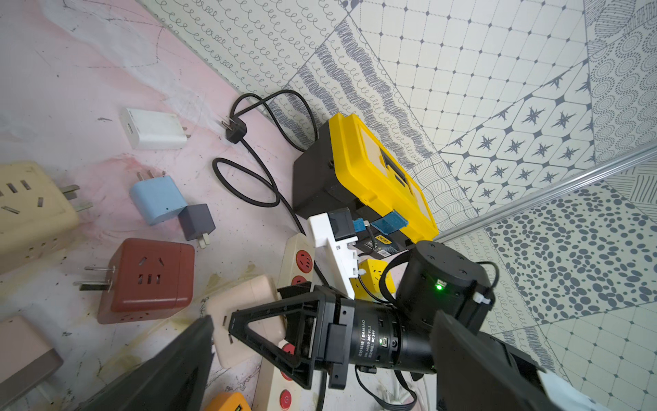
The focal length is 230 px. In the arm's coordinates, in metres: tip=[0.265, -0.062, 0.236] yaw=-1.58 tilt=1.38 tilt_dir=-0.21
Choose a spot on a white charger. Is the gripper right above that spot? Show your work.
White charger: pixel (153, 127)
Going straight down, the gripper lands at: (142, 401)
Gap right in the image ≈ -0.127 m, after correcting for the viewing angle (in raw pixels, the point is right of the landing spot)
Gap up in the image ≈ 0.240 m
Image right, in the arm's axes = (cos(yaw), sin(yaw)) = (cos(-1.58), sin(-1.58)) = (-0.009, -1.000)
Image up, in the arm's axes = (-sin(yaw), cos(yaw)) = (1.000, -0.009)
Move = gap right × image right + gap up × image up = -0.127 × (-0.009, -1.000) + 0.240 × (1.000, -0.009) = (0.241, 0.125) m
Goal = tip + move = (0.265, -0.062) + (0.241, 0.125) = (0.506, 0.063) m
Length of the move = √(0.241² + 0.125²) = 0.271 m
Lined up (within 0.02 m)? 0.271 ≥ 0.02, so no
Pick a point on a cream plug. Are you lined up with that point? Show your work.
Cream plug: pixel (255, 293)
Going straight down, the gripper lands at: (142, 401)
Gap right in the image ≈ 0.031 m
Gap up in the image ≈ 0.068 m
Image right, in the arm's axes = (cos(yaw), sin(yaw)) = (cos(-1.58), sin(-1.58)) = (-0.009, -1.000)
Image up, in the arm's axes = (-sin(yaw), cos(yaw)) = (1.000, -0.009)
Move = gap right × image right + gap up × image up = 0.031 × (-0.009, -1.000) + 0.068 × (1.000, -0.009) = (0.068, -0.032) m
Goal = tip + move = (0.265, -0.062) + (0.068, -0.032) = (0.333, -0.094) m
Length of the move = √(0.068² + (-0.032)²) = 0.075 m
Lined up (within 0.02 m)? 0.075 ≥ 0.02, so no
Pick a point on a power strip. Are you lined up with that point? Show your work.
Power strip: pixel (302, 261)
Going straight down, the gripper lands at: (142, 401)
Gap right in the image ≈ 0.137 m
Gap up in the image ≈ 0.178 m
Image right, in the arm's axes = (cos(yaw), sin(yaw)) = (cos(-1.58), sin(-1.58)) = (-0.009, -1.000)
Image up, in the arm's axes = (-sin(yaw), cos(yaw)) = (1.000, -0.009)
Move = gap right × image right + gap up × image up = 0.137 × (-0.009, -1.000) + 0.178 × (1.000, -0.009) = (0.177, -0.139) m
Goal = tip + move = (0.265, -0.062) + (0.177, -0.139) = (0.442, -0.201) m
Length of the move = √(0.177² + (-0.139)²) = 0.225 m
Lined up (within 0.02 m)? 0.225 ≥ 0.02, so no
